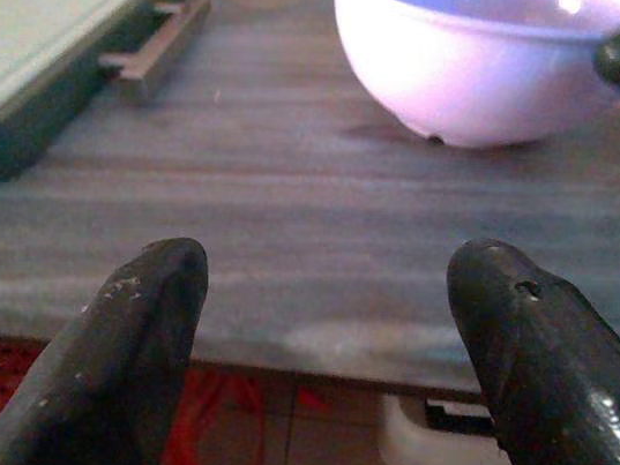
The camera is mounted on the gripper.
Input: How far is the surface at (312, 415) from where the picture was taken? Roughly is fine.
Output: 83 centimeters.
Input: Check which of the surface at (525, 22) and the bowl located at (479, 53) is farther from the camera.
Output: The surface at (525, 22).
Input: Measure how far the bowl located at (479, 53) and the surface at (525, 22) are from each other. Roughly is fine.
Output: 11 centimeters.
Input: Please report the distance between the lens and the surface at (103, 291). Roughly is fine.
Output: 7 centimeters.
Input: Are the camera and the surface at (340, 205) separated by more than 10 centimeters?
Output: Yes.
